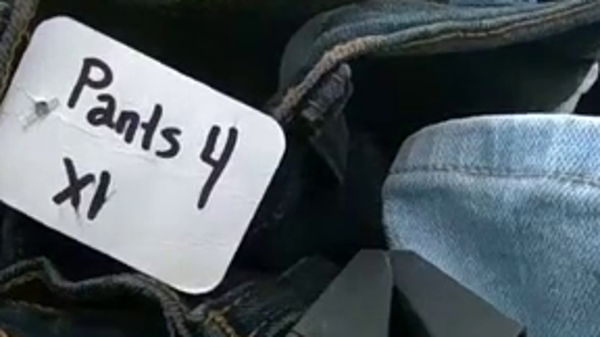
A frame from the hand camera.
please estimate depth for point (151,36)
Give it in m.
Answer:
0.141 m.
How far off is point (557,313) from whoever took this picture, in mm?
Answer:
120 mm.
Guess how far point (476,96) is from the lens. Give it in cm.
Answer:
17.4 cm.
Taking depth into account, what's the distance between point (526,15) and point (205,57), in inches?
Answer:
3.0 in.
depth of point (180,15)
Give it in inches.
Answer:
5.6 in.
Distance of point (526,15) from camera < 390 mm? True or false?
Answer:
True.
